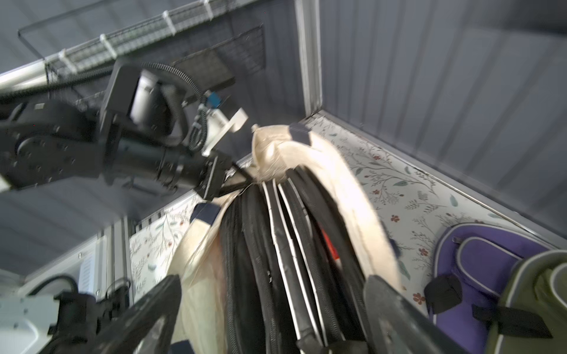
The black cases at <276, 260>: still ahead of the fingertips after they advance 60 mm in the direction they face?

yes

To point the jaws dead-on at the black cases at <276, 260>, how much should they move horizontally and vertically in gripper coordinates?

1 mm to the left, 129 mm down

